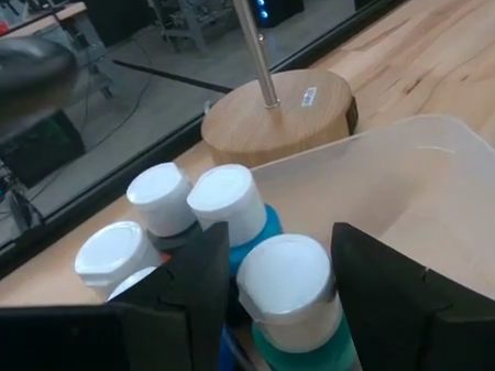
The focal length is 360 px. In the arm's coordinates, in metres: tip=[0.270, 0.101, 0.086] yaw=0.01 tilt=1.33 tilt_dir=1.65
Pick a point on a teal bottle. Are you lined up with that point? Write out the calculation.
Teal bottle: pixel (287, 294)
Where the gripper would land, going straight down: (290, 238)
Gap right in the image ≈ -0.002 m
Gap up in the image ≈ -0.019 m
Image right, in the arm's axes = (cos(yaw), sin(yaw)) = (cos(0.01), sin(0.01)) = (1.000, 0.010)
Image up, in the arm's axes = (-sin(yaw), cos(yaw)) = (-0.010, 1.000)
Move = gap right · image right + gap up · image up = -0.002 · (1.000, 0.010) + (-0.019) · (-0.010, 1.000) = (-0.002, -0.019) m
Target = tip + move = (0.270, 0.101) + (-0.002, -0.019) = (0.268, 0.082) m
Distance to move = √((-0.002)² + (-0.019)²) = 0.019 m
Lined up (within 0.02 m)? 0.019 < 0.02, so yes
